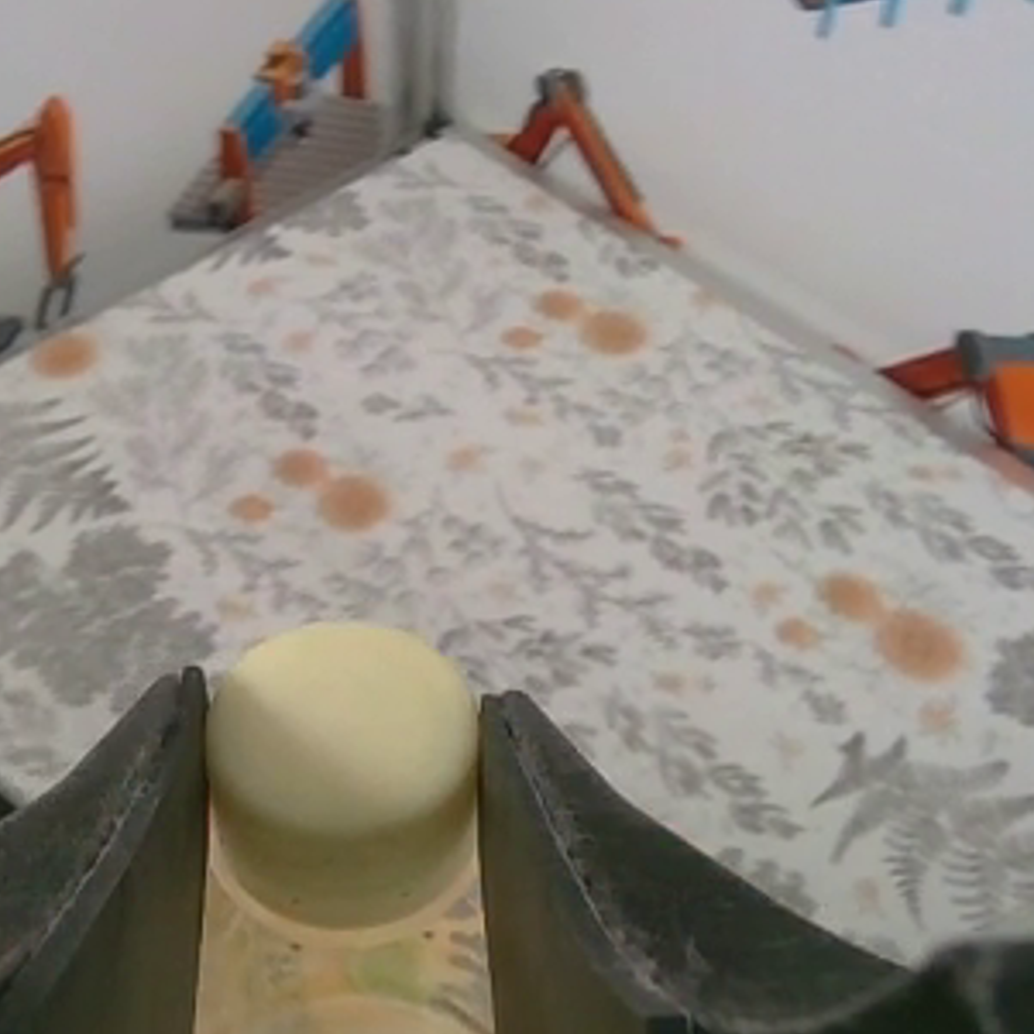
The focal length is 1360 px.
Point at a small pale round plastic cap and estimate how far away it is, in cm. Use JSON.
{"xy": [338, 726], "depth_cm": 14.0}
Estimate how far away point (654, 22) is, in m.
0.810
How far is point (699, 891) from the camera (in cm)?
8.8
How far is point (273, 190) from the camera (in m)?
0.978
